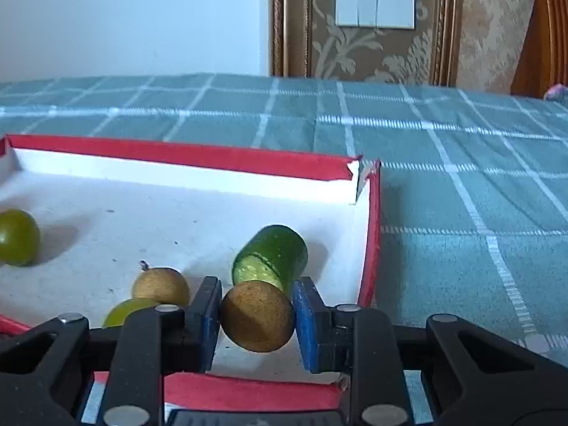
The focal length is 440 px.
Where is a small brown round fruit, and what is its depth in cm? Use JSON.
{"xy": [255, 315], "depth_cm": 12.1}
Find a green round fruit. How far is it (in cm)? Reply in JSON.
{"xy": [13, 238], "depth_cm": 22.9}
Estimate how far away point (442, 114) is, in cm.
48.6
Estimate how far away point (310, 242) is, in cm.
26.6
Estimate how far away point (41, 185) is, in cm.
33.4
